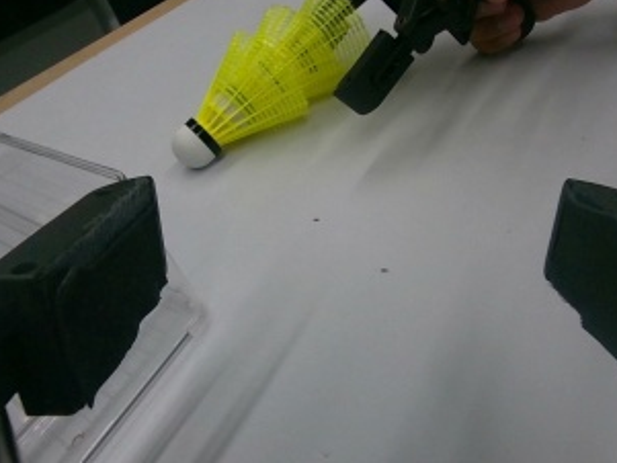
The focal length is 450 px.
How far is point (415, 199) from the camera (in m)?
0.224
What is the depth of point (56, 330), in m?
0.065
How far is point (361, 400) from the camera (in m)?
0.159
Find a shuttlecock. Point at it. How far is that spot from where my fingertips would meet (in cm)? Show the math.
Where the fingertips would meet: pixel (365, 225), depth ≈ 11.2 cm
Shuttlecock: pixel (285, 66), depth ≈ 26.8 cm
Ahead = object depth − fingertip depth = 26.8 − 11.2 = 15.6 cm
Right of the fingertips ≈ -3.4 cm
Down from the fingertips ≈ -9.3 cm
Distance = √(ahead² + right² + down²) = √(15.6² + (-3.4)² + (-9.3)²) = 18.5 cm
